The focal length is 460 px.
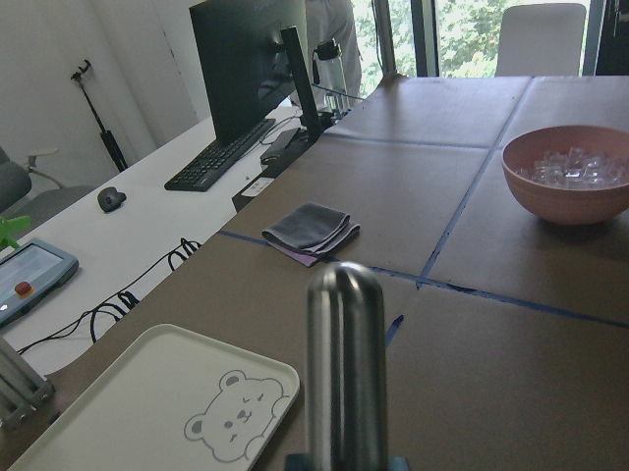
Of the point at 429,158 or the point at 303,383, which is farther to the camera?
the point at 429,158

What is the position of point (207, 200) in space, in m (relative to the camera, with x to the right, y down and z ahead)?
(-0.264, -0.093, 1.126)

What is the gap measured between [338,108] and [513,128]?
56.4 centimetres

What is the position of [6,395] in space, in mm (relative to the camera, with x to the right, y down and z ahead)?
(-390, 200, 574)

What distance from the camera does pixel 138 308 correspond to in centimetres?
72.4

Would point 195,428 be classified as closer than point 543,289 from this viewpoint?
Yes

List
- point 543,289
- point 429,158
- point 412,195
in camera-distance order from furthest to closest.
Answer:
point 429,158 → point 412,195 → point 543,289

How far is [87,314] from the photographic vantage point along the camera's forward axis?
85.1cm

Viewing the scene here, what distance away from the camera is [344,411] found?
0.10m

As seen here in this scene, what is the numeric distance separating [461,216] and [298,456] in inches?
26.84

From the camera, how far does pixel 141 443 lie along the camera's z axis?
52.5 cm

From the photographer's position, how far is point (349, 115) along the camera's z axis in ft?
3.85

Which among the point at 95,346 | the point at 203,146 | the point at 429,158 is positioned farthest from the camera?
the point at 203,146

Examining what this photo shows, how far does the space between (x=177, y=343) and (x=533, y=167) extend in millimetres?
611

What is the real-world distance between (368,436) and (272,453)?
0.42 metres

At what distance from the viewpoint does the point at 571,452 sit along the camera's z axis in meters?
0.42

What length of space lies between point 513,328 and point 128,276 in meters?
0.73

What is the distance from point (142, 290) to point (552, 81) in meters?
1.04

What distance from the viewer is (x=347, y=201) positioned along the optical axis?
848 mm

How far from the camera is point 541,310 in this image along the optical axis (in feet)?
1.83

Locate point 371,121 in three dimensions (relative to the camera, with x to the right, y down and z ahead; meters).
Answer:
(0.138, -0.285, 1.111)

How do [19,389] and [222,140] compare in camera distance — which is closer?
[19,389]

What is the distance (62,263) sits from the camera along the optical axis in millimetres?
988
